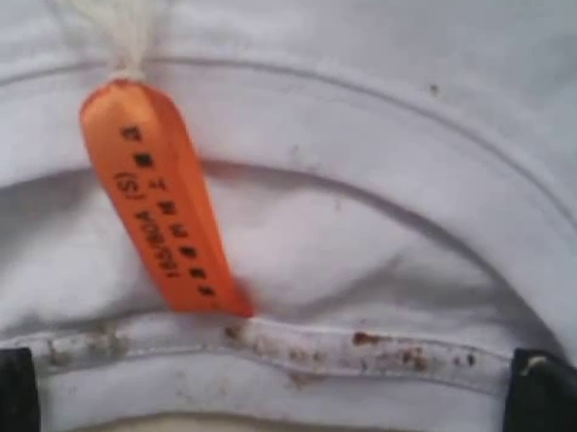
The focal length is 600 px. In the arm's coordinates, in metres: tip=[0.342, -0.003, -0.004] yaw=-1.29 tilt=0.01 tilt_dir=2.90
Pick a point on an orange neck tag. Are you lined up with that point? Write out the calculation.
Orange neck tag: at (162, 199)
Spot straight below the gripper: (277, 363)
Gap right in the image ≈ -0.021 m
Gap up in the image ≈ 0.039 m
Image right, in the arm's axes = (cos(yaw), sin(yaw)) = (cos(-1.29), sin(-1.29)) = (0.277, -0.961)
Image up, in the arm's axes = (-sin(yaw), cos(yaw)) = (0.961, 0.277)
Move = gap right × image right + gap up × image up = -0.021 × (0.277, -0.961) + 0.039 × (0.961, 0.277) = (0.032, 0.031) m
New position = tip + move = (0.342, -0.003) + (0.032, 0.031) = (0.374, 0.028) m
Length of the move = √(0.032² + 0.031²) = 0.045 m
Lined up (within 0.02 m)? 0.045 ≥ 0.02, so no
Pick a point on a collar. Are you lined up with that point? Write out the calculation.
Collar: at (307, 346)
Spot straight below the gripper: (277, 363)
Gap right in the image ≈ 0.006 m
Gap up in the image ≈ 0.004 m
Image right, in the arm's axes = (cos(yaw), sin(yaw)) = (cos(-1.29), sin(-1.29)) = (0.277, -0.961)
Image up, in the arm's axes = (-sin(yaw), cos(yaw)) = (0.961, 0.277)
Move = gap right × image right + gap up × image up = 0.006 × (0.277, -0.961) + 0.004 × (0.961, 0.277) = (0.006, -0.005) m
New position = tip + move = (0.342, -0.003) + (0.006, -0.005) = (0.348, -0.008) m
Length of the move = √(0.006² + (-0.005)²) = 0.008 m
Lined up (within 0.02 m)? 0.008 < 0.02, so yes
